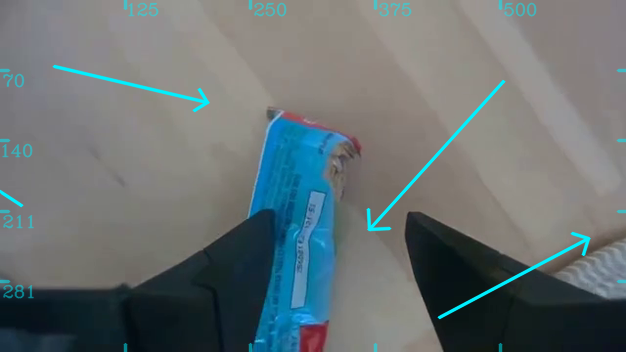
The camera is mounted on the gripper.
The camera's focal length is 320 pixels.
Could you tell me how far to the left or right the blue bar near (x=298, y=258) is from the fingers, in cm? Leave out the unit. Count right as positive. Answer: -1.5
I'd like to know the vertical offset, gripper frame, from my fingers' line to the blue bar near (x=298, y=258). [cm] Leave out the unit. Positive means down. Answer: 0.6
